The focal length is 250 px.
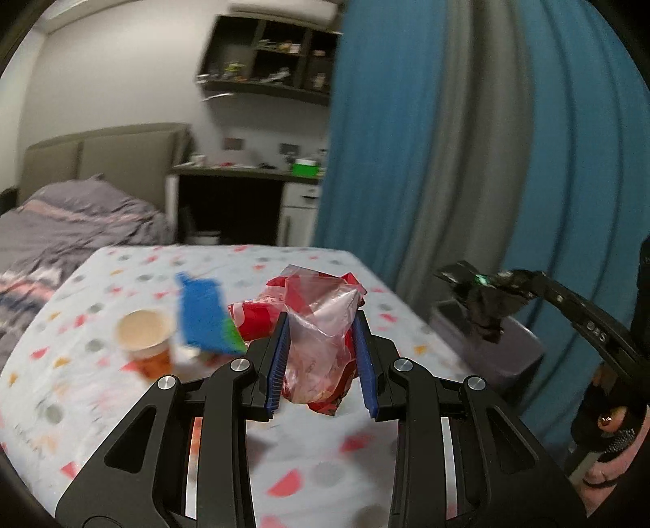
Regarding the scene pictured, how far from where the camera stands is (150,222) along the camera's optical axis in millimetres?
1146

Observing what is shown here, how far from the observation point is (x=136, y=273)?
1.432ft

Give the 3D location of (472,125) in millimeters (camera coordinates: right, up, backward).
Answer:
(399, 350, -492)

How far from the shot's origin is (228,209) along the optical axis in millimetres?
1604

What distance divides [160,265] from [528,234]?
862mm

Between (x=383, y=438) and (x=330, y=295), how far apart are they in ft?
0.73

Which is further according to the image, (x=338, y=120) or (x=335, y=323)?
(x=338, y=120)

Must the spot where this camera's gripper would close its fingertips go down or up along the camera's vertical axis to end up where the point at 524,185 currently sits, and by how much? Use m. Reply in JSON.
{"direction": "up", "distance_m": 0.208}

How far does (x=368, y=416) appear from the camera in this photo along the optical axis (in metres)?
0.25

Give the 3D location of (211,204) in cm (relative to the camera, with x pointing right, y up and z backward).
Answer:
(-77.3, 37.5, -158.2)

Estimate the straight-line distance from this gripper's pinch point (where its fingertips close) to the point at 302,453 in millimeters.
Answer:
179

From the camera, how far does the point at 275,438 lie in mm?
207

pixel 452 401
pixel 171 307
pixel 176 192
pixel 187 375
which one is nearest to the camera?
pixel 452 401

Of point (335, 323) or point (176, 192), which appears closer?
point (335, 323)

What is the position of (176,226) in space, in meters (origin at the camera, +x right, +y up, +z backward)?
(-0.888, 0.198, -1.316)

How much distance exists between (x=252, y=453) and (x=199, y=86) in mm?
1993

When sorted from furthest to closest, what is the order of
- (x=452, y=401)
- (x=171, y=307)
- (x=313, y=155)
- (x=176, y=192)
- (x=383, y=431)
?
(x=313, y=155)
(x=176, y=192)
(x=171, y=307)
(x=383, y=431)
(x=452, y=401)

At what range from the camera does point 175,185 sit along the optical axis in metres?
1.21

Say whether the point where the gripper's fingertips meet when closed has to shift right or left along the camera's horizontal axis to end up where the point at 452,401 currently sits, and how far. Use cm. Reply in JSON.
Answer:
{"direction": "right", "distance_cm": 4.2}

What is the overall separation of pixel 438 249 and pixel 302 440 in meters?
0.58

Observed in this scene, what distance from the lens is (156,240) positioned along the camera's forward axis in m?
1.12

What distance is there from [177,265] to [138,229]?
84.0cm

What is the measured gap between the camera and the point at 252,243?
5.387ft

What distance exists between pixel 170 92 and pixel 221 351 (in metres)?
2.06

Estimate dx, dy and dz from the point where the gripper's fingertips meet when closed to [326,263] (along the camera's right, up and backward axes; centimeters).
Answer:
(1.5, 2.0, -54.1)

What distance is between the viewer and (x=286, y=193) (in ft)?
4.79

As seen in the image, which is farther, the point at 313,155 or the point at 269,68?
the point at 313,155
